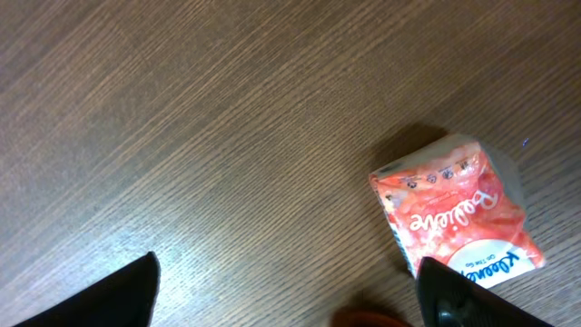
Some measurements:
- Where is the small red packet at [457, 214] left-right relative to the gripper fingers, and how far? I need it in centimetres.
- right: 8.2 centimetres
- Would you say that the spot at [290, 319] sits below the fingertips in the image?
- yes
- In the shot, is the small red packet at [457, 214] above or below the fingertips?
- above
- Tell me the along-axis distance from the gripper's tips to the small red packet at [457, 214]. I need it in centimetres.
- 4.7 centimetres
